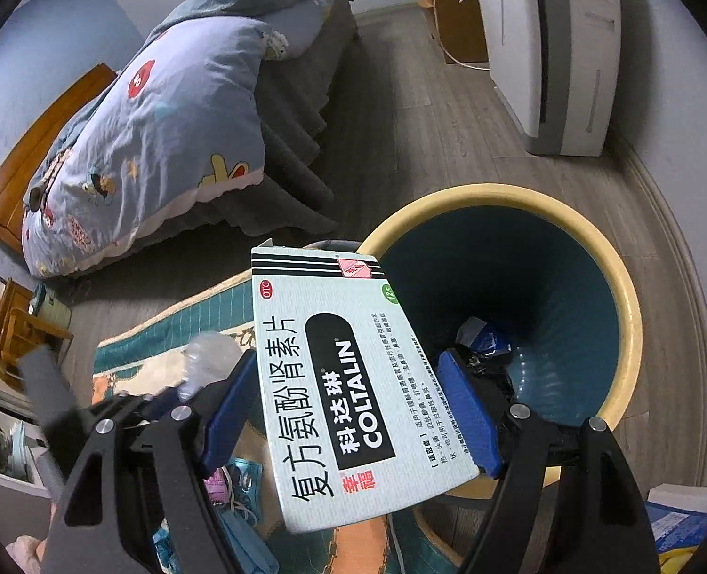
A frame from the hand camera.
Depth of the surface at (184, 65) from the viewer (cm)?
Maybe 24.1 cm.
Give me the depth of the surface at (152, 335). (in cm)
About 34.3 cm from the camera.
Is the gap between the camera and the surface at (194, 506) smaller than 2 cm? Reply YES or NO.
NO
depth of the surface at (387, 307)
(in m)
0.130 m.
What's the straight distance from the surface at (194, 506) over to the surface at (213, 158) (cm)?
Looks like 36.2 cm.
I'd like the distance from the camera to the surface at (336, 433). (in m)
Maybe 0.089 m.
